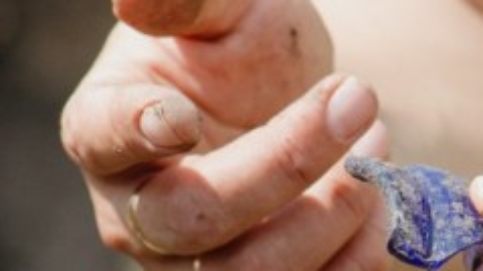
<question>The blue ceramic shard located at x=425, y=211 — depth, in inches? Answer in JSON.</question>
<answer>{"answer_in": 22.7}</answer>
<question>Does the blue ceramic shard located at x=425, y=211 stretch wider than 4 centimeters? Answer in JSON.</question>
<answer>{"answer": false}</answer>
